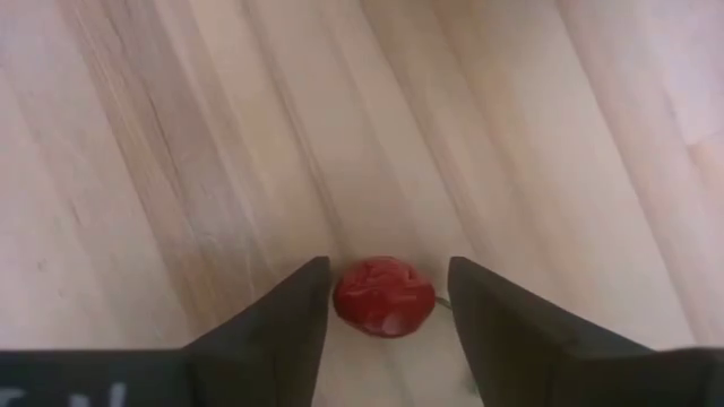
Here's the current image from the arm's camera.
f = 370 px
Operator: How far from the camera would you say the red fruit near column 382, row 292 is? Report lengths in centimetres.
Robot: Looks like 9.3 cm.
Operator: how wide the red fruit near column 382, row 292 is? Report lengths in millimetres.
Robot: About 23 mm.
